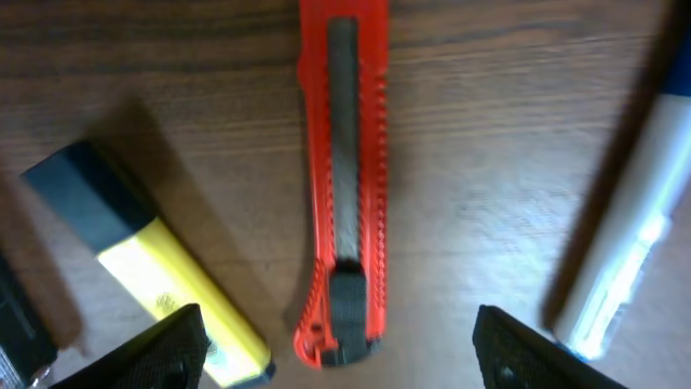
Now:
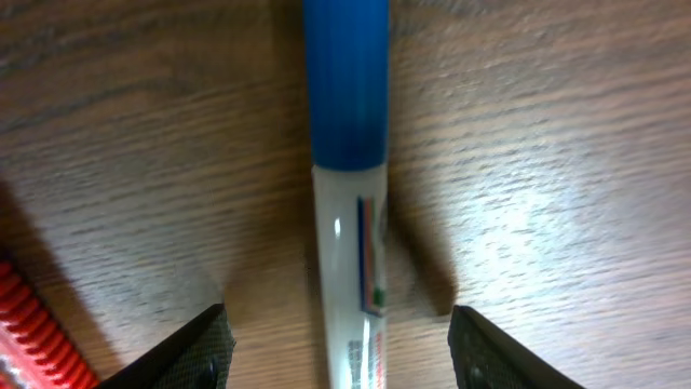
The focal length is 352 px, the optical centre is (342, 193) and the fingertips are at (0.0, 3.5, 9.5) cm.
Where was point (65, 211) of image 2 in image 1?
[440, 111]
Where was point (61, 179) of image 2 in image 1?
[452, 86]
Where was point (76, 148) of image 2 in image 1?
[477, 63]
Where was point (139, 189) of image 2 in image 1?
[506, 103]
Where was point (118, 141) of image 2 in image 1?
[511, 63]
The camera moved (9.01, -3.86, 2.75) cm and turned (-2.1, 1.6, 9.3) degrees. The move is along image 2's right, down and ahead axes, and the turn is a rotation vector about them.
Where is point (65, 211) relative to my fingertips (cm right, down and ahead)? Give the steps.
Same point in image 1: (440, 111)
Lens distortion: small
Corrected for the turn = (440, 111) rotated by (2.1, -1.6, -9.3) degrees = (415, 84)
Shift in x = 415 − 65 = 350 px
Pixels from centre = 415 − 342 = 73 px
Depth = (focal length × move right − pixels from centre × move ahead) ÷ shift = (352 × 9.01 − 73 × 2.75) ÷ 350 = (3171.52 − 200.75) ÷ 350 = 2970.77 ÷ 350 = 8.5 cm
Right of the camera = (x − centre x) × depth ÷ focal length = (65 − 342) × 8.5 ÷ 352 = -6.7 cm
Down from the camera = (y − centre y) × depth ÷ focal length = (211 − 193) × 8.5 ÷ 352 = 0.4 cm
From the fingertips = (right, down, depth) − fingertips = (-6.7, 0.4, 8.5) − (0.0, 3.5, 9.5) = (-6.7, -3.1, -1.0) cm
Would closing now pinch that exact spot? no
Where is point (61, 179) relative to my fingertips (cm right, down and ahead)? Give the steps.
Same point in image 1: (452, 86)
Lens distortion: small
Corrected for the turn = (452, 86) rotated by (2.1, -1.6, -9.3) degrees = (423, 57)
Shift in x = 423 − 61 = 362 px
Pixels from centre = 423 − 342 = 81 px
Depth = (focal length × move right − pixels from centre × move ahead) ÷ shift = (352 × 9.01 − 81 × 2.75) ÷ 362 = (3171.52 − 222.75) ÷ 362 = 2948.77 ÷ 362 = 8.1 cm
Right of the camera = (x − centre x) × depth ÷ focal length = (61 − 342) × 8.1 ÷ 352 = -6.5 cm
Down from the camera = (y − centre y) × depth ÷ focal length = (179 − 193) × 8.1 ÷ 352 = -0.3 cm
From the fingertips = (right, down, depth) − fingertips = (-6.5, -0.3, 8.1) − (0.0, 3.5, 9.5) = (-6.5, -3.8, -1.4) cm
Would closing now pinch that exact spot? no
